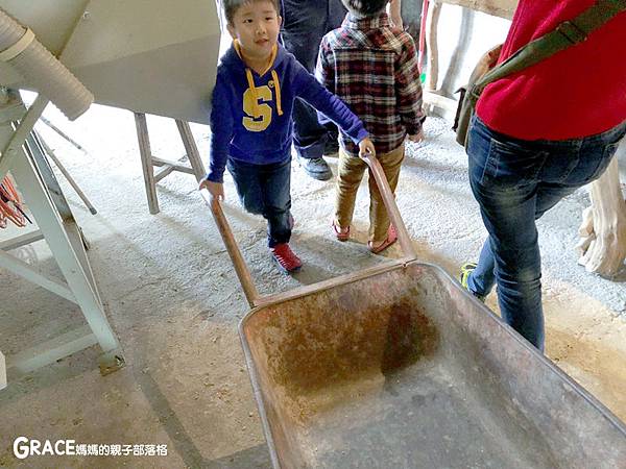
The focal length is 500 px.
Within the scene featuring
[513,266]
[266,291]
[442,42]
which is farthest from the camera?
[442,42]

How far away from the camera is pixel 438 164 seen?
2.65 m

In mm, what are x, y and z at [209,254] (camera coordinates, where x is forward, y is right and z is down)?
(2180, -453, 89)

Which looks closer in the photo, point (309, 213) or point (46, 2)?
point (46, 2)

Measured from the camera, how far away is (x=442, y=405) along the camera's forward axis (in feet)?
4.11

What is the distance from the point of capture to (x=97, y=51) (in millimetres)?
1144

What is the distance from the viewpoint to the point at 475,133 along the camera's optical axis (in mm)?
1130

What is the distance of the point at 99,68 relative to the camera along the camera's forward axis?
3.84 ft

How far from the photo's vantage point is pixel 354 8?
1.57 metres

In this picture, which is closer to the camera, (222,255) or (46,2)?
(46,2)

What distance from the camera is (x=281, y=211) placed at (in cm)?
197

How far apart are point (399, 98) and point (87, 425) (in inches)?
58.6

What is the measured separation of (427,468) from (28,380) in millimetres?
1374

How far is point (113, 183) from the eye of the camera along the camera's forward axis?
2.71 metres

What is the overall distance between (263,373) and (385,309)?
1.24 feet

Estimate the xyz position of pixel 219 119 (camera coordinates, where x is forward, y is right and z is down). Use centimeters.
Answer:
(148, -28, -34)

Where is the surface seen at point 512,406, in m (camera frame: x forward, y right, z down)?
(1.13, 0.45, 0.39)

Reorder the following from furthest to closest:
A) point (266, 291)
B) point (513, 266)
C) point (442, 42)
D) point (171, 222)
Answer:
1. point (442, 42)
2. point (171, 222)
3. point (266, 291)
4. point (513, 266)

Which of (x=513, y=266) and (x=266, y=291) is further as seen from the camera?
(x=266, y=291)

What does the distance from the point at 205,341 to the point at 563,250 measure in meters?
1.48

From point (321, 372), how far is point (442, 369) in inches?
12.6

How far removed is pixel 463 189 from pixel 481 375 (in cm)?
141

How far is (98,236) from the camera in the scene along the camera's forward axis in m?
2.34
